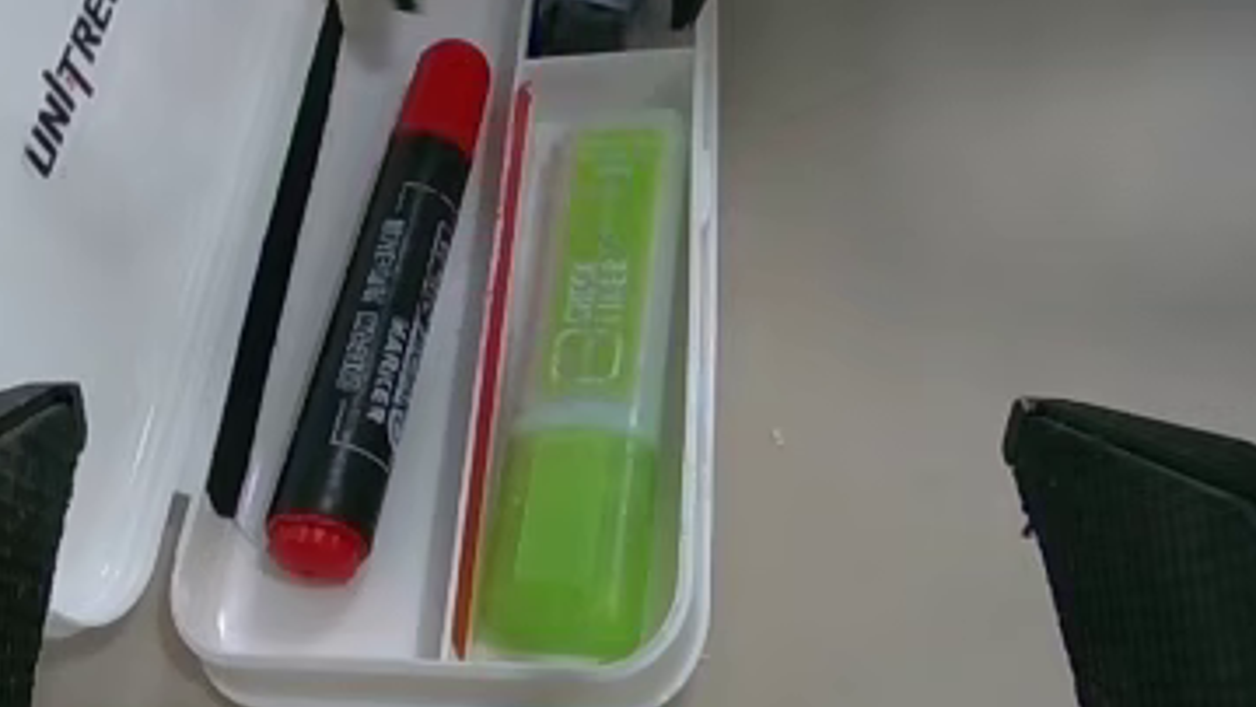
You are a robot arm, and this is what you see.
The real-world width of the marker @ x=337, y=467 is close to 17 mm.
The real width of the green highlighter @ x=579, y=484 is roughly 23 mm.
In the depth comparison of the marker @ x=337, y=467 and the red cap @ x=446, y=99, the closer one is the marker.
